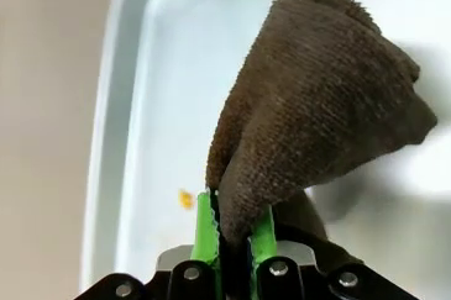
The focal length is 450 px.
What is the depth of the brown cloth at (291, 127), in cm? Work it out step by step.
Actual size ≈ 6.3 cm
Endpoints: (219, 198), (383, 37)
Size in the image = √((383 − 219)² + (198 − 37)²) = 230 px
Distance from the camera = focal length × actual size / size in the image = 450 × 6.3 / 230 = 12.3 cm
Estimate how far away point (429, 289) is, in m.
0.221
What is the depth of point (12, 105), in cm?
47.9
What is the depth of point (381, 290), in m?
0.088
